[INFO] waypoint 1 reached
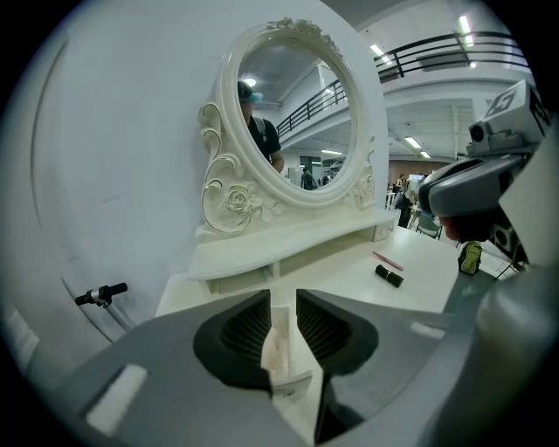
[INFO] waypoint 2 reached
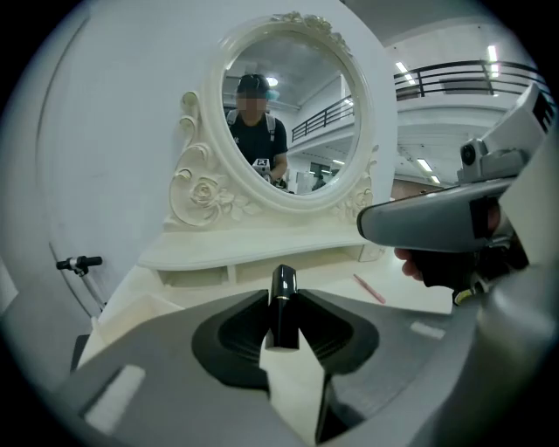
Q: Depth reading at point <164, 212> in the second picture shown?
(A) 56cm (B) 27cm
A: B
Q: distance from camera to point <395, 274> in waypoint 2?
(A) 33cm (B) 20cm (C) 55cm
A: A
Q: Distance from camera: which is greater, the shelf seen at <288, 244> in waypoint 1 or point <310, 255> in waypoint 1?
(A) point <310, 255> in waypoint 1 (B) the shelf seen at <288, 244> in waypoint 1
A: A
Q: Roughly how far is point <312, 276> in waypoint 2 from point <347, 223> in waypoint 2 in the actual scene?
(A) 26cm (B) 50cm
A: A
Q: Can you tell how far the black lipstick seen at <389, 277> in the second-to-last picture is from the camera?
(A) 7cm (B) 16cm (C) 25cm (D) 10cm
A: C
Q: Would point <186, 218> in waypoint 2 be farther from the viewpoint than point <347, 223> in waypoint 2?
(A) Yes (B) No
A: B
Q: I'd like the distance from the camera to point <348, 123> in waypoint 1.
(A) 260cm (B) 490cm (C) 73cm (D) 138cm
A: A
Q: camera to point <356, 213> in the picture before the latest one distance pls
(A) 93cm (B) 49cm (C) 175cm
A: B
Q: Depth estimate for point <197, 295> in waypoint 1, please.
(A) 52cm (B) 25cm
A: B
